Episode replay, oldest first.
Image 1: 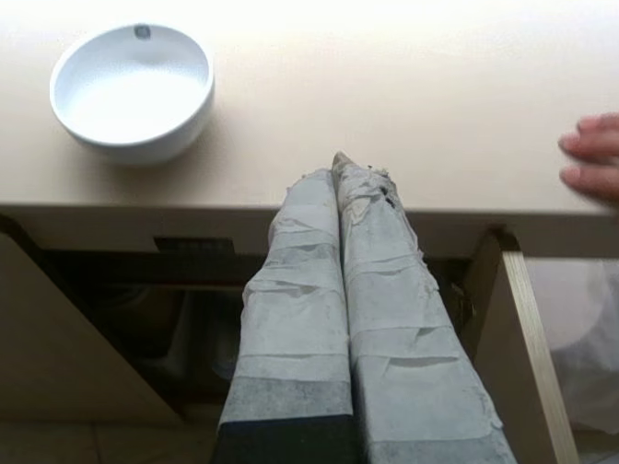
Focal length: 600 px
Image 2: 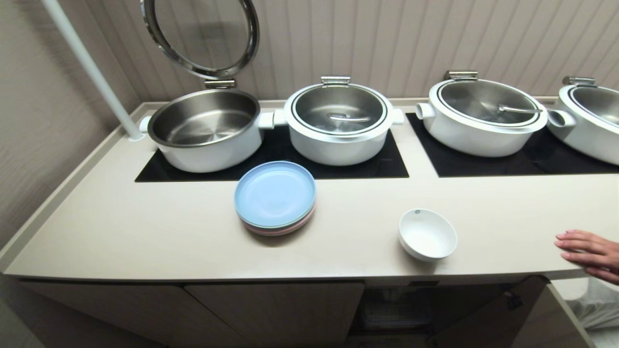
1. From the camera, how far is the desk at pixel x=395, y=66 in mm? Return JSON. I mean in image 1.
{"value_mm": 491}
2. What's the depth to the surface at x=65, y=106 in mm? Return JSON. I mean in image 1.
{"value_mm": 403}
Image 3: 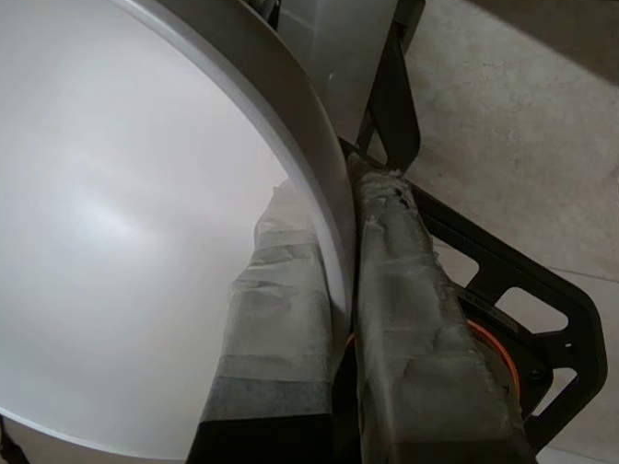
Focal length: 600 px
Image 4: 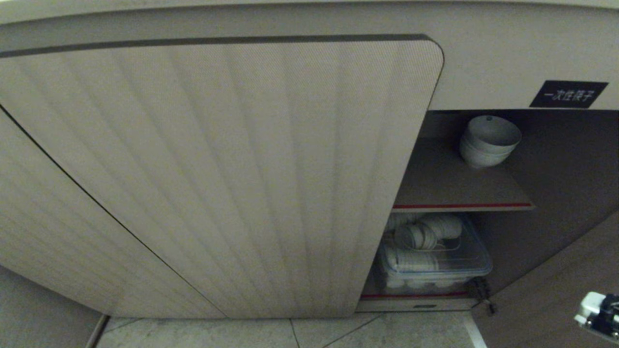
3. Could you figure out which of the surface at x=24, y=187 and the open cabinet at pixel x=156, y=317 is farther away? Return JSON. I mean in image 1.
{"value": "open cabinet at pixel x=156, y=317"}
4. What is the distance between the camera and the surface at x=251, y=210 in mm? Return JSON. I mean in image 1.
{"value_mm": 429}
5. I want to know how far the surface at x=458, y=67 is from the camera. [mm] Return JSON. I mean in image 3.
{"value_mm": 684}
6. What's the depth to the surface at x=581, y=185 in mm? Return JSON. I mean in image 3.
{"value_mm": 717}
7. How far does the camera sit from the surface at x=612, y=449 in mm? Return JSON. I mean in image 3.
{"value_mm": 932}
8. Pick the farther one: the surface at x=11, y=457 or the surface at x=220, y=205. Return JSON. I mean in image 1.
{"value": "surface at x=11, y=457"}
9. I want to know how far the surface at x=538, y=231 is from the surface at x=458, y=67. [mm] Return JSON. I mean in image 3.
{"value_mm": 238}
